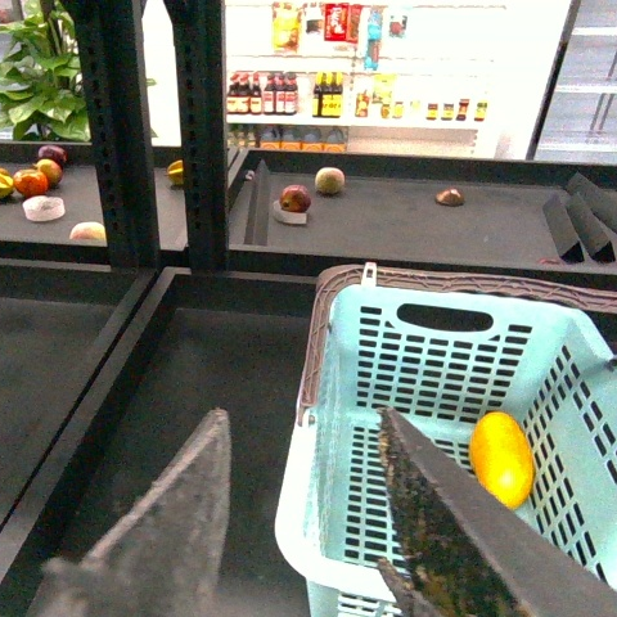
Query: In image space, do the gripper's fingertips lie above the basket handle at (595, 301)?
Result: No.
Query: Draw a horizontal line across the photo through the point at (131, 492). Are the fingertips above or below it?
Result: Above.
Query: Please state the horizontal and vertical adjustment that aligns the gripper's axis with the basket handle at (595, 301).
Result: Right: 0.243 meters / down: 0.106 meters.
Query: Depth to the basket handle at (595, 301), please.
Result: 0.368 meters.
